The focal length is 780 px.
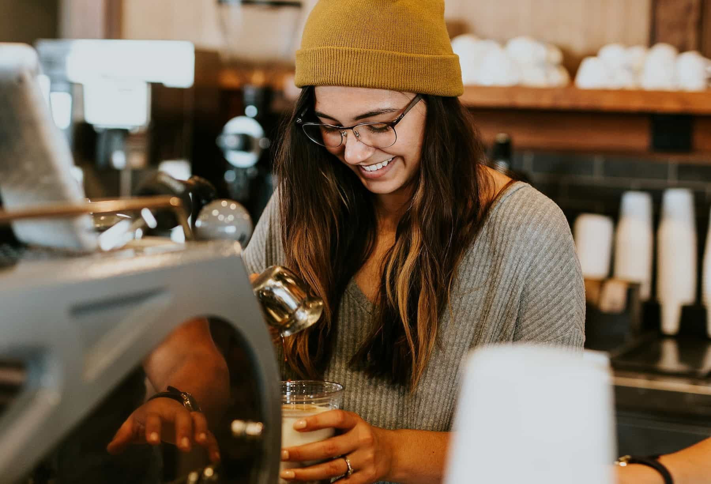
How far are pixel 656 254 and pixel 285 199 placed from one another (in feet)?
5.57

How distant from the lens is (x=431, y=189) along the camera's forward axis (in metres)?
1.22

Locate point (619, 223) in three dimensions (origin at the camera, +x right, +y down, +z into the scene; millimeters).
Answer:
(872, -63, 2564)

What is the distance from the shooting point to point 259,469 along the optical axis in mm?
660

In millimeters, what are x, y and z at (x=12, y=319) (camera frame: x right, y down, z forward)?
(-186, 42, 422)

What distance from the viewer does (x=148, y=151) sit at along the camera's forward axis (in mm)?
2715

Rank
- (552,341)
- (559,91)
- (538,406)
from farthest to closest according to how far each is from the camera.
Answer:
(559,91), (552,341), (538,406)

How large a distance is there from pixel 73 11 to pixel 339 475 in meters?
2.72

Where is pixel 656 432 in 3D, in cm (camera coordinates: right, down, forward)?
(80, 50, 205)

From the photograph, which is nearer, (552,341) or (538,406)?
(538,406)

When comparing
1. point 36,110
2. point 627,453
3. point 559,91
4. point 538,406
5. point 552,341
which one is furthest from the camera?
point 559,91

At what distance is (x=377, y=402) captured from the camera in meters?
1.28

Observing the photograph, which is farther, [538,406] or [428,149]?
[428,149]

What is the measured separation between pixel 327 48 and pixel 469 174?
30 cm

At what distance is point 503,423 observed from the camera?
1.45 ft

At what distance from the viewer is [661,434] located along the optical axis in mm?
2047

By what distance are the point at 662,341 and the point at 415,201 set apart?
1.50 m

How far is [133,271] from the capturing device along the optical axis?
0.51 meters

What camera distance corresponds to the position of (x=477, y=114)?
269 centimetres

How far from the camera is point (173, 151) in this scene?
279 centimetres

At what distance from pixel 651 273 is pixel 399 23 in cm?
178

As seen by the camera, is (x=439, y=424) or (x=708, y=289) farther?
(x=708, y=289)

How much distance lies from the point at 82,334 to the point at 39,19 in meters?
2.99
